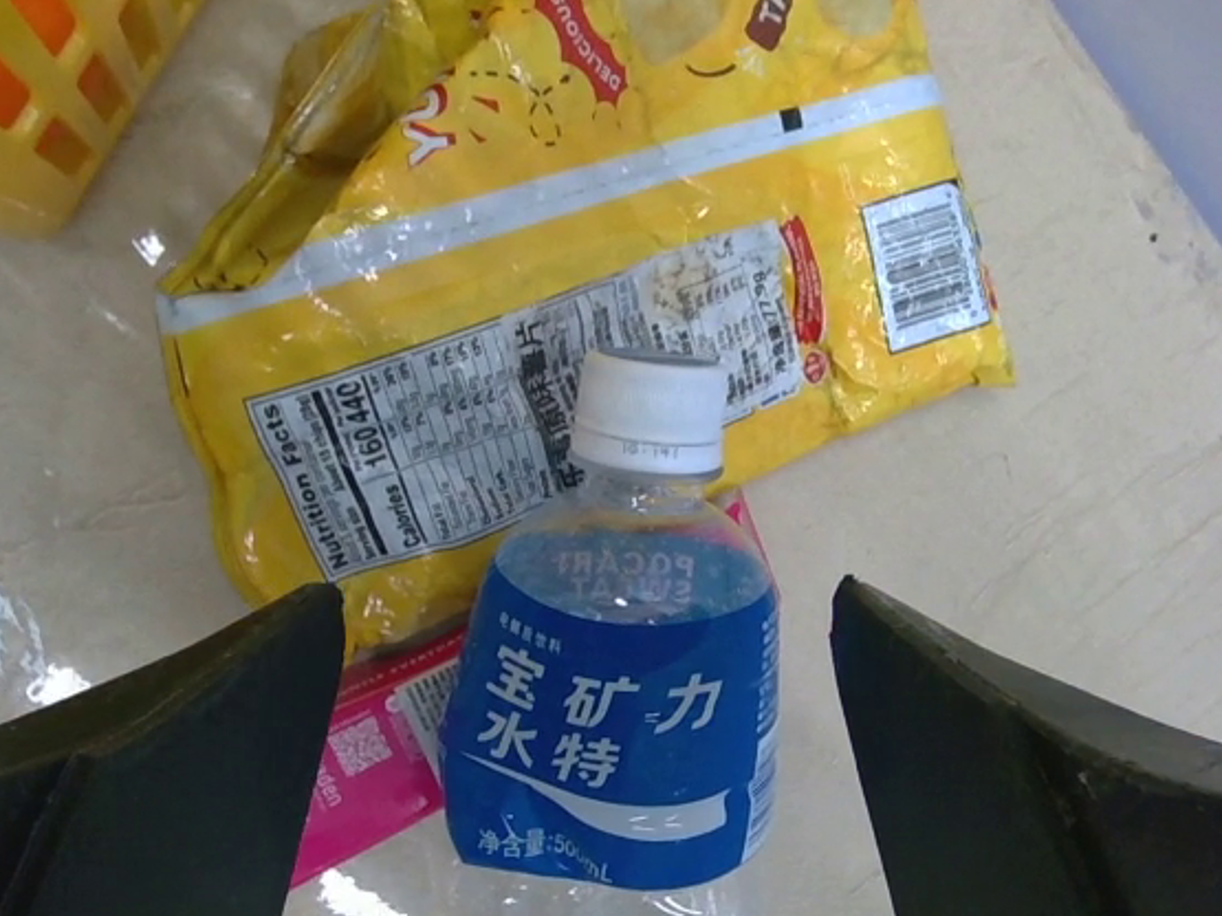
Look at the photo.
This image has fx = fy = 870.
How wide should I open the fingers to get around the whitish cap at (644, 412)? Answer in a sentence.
Measured across, the whitish cap at (644, 412) comes to 3.0 cm.
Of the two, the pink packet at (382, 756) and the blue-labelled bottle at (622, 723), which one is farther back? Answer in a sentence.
Looking at the pink packet at (382, 756) and the blue-labelled bottle at (622, 723), the one further back is the pink packet.
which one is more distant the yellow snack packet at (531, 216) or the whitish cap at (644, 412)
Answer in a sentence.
Of the yellow snack packet at (531, 216) and the whitish cap at (644, 412), the one with the larger depth is the yellow snack packet.
